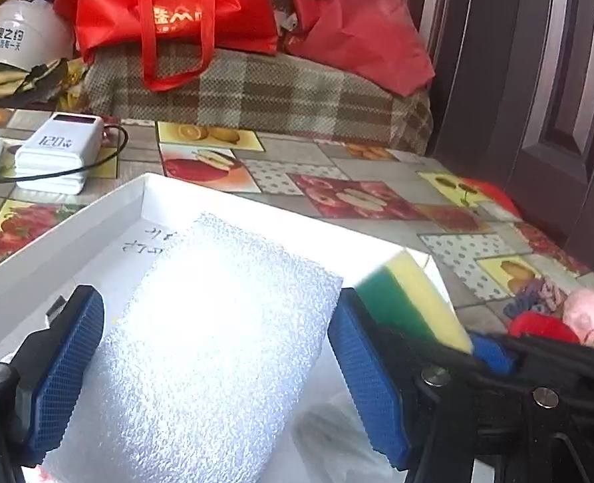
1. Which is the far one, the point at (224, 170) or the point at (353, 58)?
the point at (353, 58)
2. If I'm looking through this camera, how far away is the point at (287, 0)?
830 millimeters
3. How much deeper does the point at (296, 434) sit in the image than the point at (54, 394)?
118 millimeters
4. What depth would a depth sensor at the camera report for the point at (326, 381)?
227 millimeters
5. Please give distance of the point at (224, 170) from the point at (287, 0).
585 millimeters
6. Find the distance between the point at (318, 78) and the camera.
759 millimeters
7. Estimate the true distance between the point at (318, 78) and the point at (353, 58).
88 millimeters
